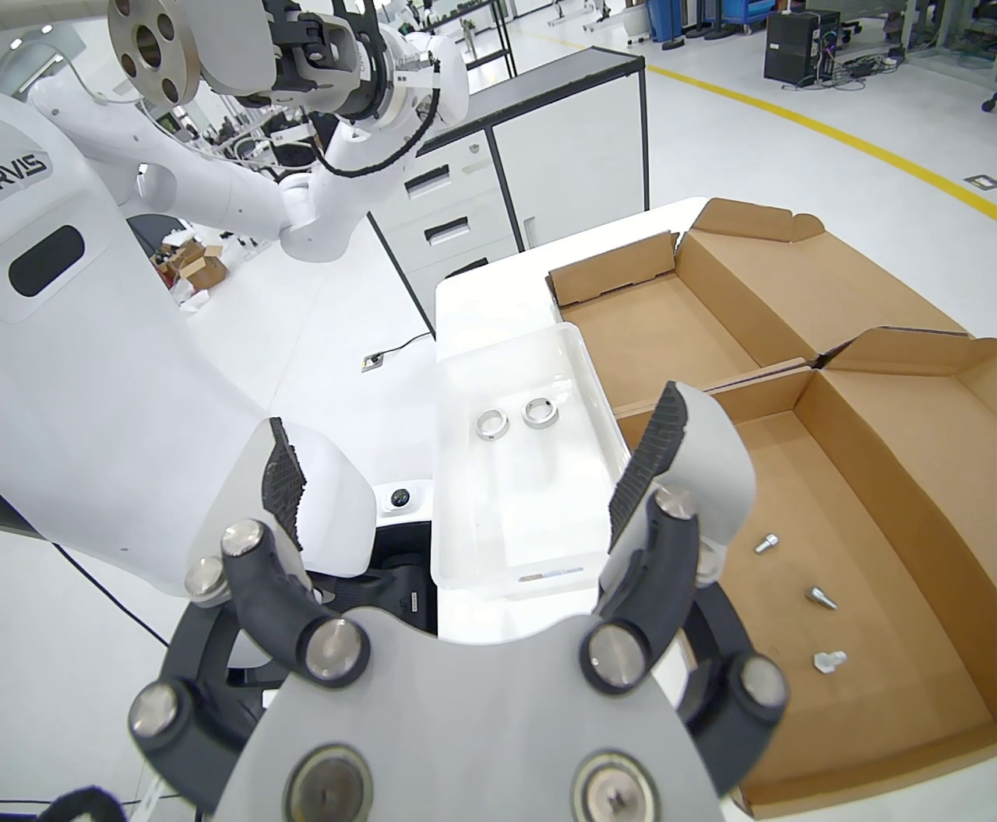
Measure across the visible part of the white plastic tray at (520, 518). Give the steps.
Physical size ≈ 31.4 cm
Edge pixels: (527, 596), (535, 333)
Apparent size = sqrt((535 - 527)^2 + (596 - 333)^2) = 263 px
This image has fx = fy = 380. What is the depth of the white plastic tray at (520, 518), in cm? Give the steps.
Distance from the camera = focal length * physical size / apparent size = 380 * 31.4 / 263 = 45.4 cm
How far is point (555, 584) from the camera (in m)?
0.369
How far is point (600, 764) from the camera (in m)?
0.046
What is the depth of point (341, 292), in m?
2.798
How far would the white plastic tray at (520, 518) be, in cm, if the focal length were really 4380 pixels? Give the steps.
Distance from the camera = focal length * physical size / apparent size = 4380 * 31.4 / 263 = 522.9 cm
